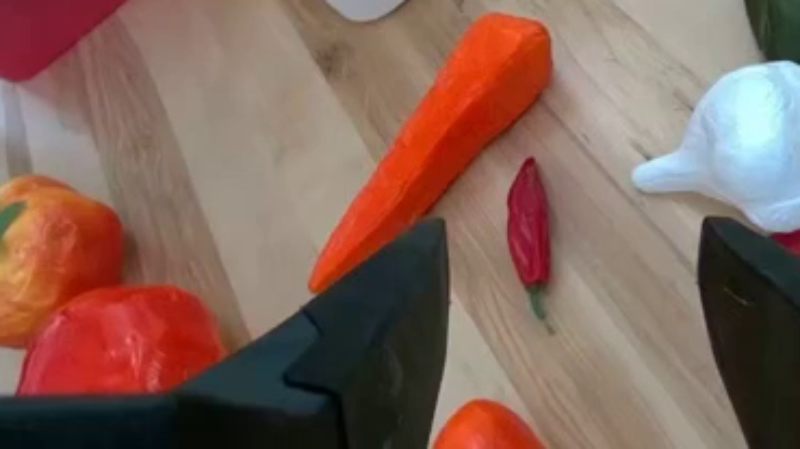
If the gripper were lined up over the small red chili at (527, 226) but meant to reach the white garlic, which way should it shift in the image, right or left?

right

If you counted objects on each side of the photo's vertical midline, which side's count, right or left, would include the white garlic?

right

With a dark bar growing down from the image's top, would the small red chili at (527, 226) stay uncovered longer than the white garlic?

yes

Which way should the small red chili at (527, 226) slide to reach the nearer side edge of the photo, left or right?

right

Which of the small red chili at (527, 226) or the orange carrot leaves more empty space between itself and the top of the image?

the small red chili

